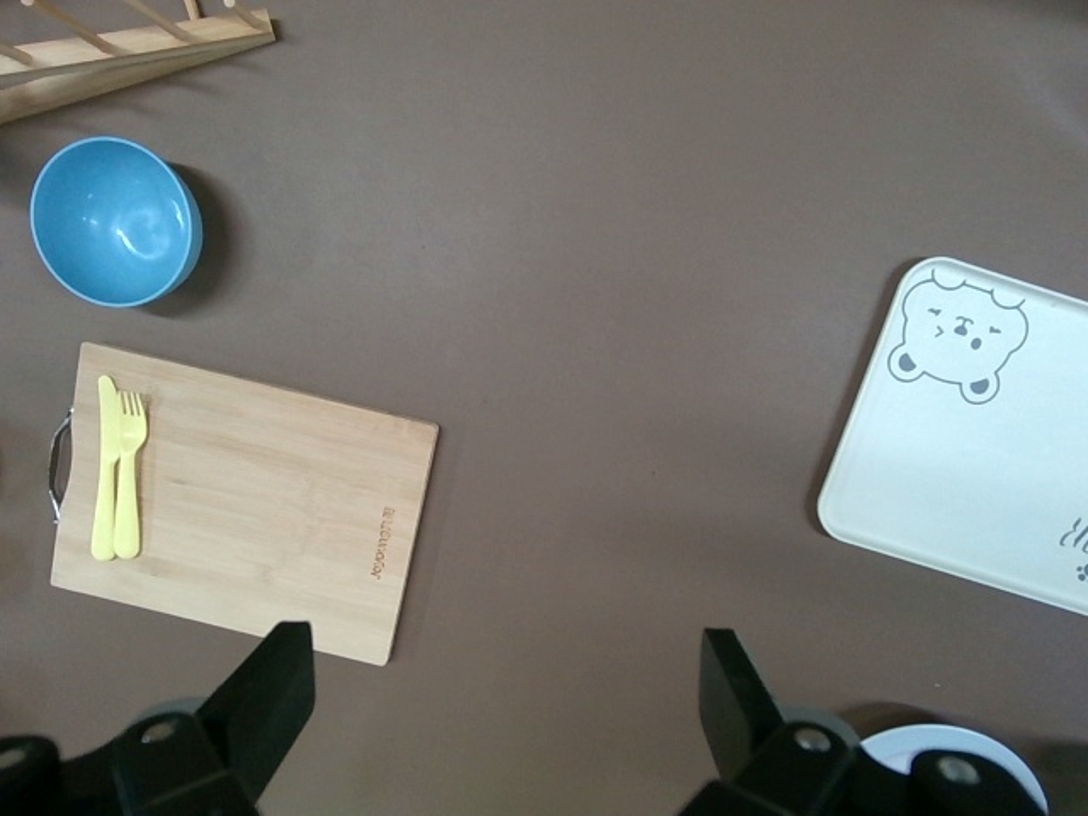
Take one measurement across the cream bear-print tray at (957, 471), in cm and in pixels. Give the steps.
True size ~ 26.6 cm
Edges: (948, 571), (1035, 286)
Size in pixels = sqrt((1035 - 948)**2 + (571 - 286)**2) = 298 px
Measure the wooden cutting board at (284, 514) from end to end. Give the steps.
True size ~ 32.4 cm
Edges: (72, 465), (412, 545)
Size in pixels = sqrt((412 - 72)**2 + (545 - 465)**2) = 349 px
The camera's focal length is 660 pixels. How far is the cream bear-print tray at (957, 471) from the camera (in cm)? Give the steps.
Depth = focal length * true size / size in pixels = 660 * 26.6 / 298 = 58.9 cm
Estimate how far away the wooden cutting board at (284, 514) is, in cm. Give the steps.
Depth = focal length * true size / size in pixels = 660 * 32.4 / 349 = 61.3 cm
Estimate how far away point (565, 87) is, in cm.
56.2
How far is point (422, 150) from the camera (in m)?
0.572
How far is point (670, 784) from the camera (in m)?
0.649
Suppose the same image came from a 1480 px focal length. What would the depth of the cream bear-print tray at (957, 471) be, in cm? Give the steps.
Depth = focal length * true size / size in pixels = 1480 * 26.6 / 298 = 132.1 cm
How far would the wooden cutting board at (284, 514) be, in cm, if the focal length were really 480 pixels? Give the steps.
Depth = focal length * true size / size in pixels = 480 * 32.4 / 349 = 44.6 cm
